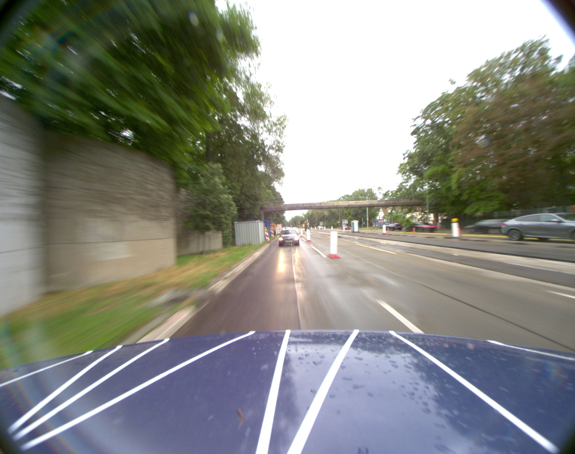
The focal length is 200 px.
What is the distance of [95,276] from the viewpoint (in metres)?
5.83

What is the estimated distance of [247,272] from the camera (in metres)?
7.66

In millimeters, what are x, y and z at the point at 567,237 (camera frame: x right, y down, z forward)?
(14373, 406, 10411)

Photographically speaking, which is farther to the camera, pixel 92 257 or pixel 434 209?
pixel 434 209

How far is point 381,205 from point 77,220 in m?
38.1

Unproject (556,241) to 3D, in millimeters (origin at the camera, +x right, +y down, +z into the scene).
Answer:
(14387, 682, 10858)

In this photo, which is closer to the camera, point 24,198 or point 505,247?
point 24,198

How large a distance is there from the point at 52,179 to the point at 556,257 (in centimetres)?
1732

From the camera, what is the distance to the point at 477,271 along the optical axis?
7078mm

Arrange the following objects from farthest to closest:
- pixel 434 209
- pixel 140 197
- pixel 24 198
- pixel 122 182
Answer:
pixel 434 209, pixel 140 197, pixel 122 182, pixel 24 198

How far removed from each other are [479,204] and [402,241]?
1738cm

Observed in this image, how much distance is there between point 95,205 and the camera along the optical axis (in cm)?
582

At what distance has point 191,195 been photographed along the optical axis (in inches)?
491

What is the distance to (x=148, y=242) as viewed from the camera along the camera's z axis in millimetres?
7066

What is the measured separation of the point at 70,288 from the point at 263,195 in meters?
20.6

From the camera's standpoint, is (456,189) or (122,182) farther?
(456,189)

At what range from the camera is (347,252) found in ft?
43.8

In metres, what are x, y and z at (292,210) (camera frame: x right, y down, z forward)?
(0.68, -3.38, 36.90)

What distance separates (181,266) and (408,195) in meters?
48.3

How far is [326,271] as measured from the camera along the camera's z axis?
8.18 meters

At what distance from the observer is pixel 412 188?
145 feet

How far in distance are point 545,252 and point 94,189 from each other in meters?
18.1

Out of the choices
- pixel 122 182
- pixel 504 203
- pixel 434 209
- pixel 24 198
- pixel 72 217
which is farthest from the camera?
pixel 434 209
